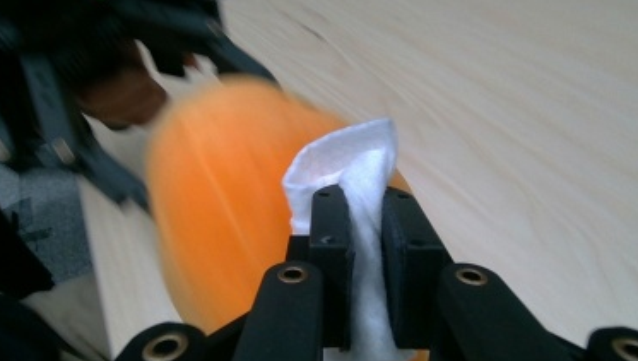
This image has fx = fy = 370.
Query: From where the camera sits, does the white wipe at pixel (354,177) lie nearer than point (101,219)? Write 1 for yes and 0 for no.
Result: 1
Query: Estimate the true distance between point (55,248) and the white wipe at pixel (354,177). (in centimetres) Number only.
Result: 134.0
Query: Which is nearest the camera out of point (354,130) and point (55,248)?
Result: point (354,130)
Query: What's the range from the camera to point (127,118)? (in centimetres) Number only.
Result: 22.2
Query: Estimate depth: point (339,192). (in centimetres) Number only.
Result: 9.6
